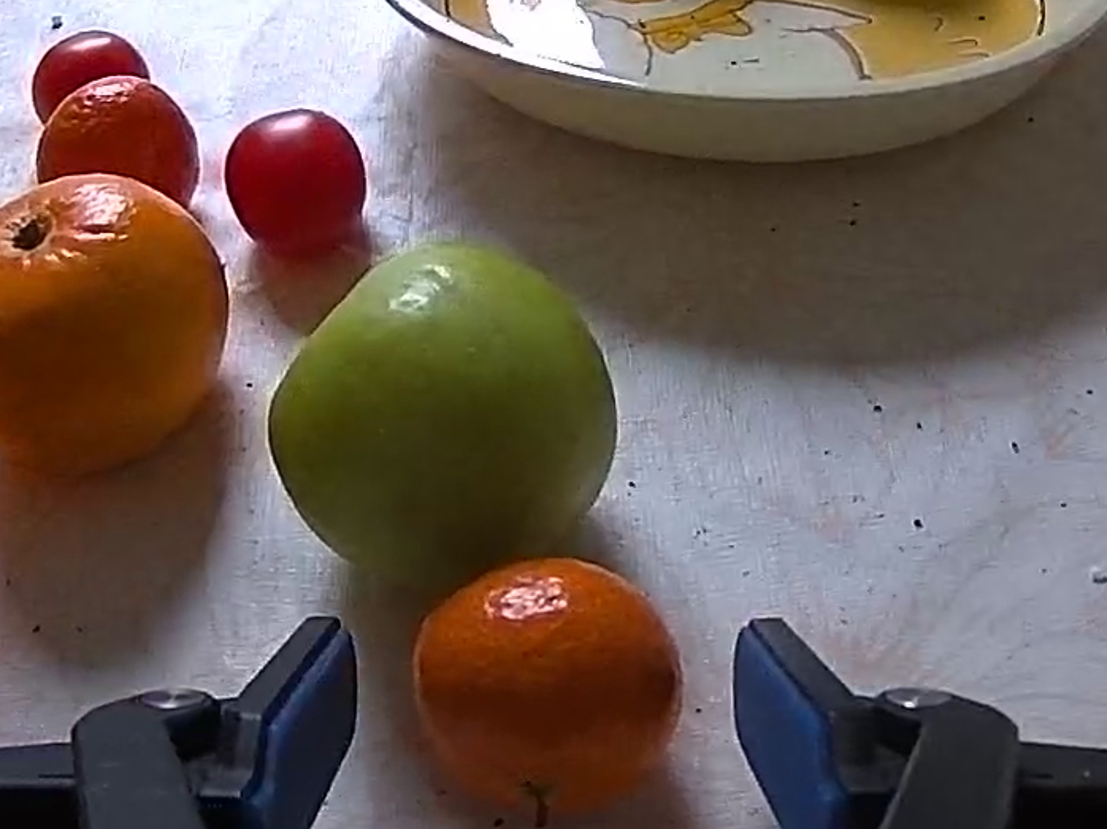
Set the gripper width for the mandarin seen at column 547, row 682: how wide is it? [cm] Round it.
4 centimetres.

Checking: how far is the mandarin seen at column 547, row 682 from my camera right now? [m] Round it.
0.15 metres.

